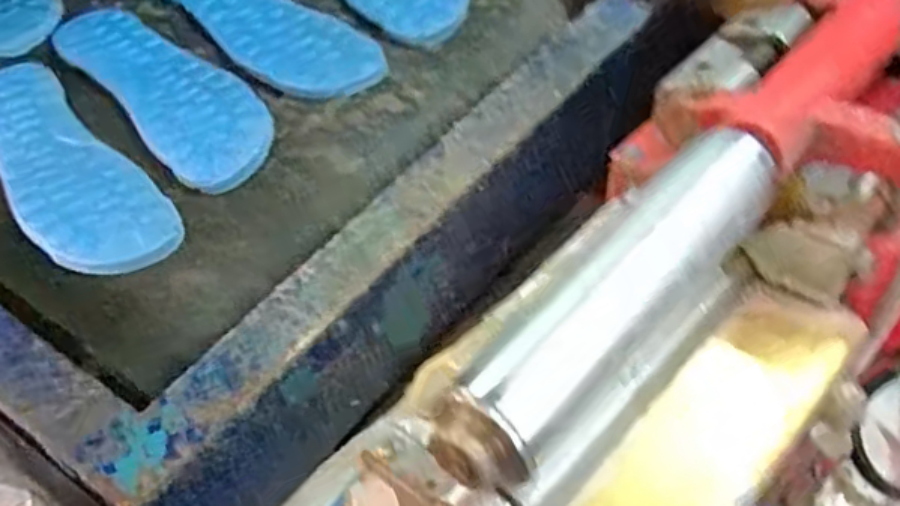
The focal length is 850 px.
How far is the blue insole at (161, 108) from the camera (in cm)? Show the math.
Edge pixels: (87, 11), (254, 176)
Actual span ≈ 16.6 cm
Span in the image = √((254 - 87)² + (176 - 11)²) = 235 px
Depth = focal length · actual span / span in the image = 850 · 16.6 / 235 = 60.0 cm
